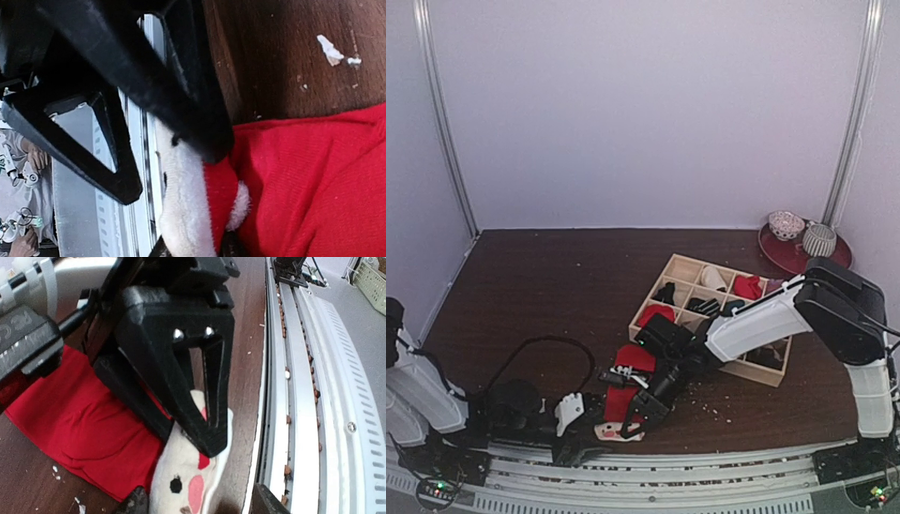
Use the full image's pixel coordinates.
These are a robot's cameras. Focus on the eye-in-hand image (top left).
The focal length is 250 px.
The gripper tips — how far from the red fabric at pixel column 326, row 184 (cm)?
~5.6 cm

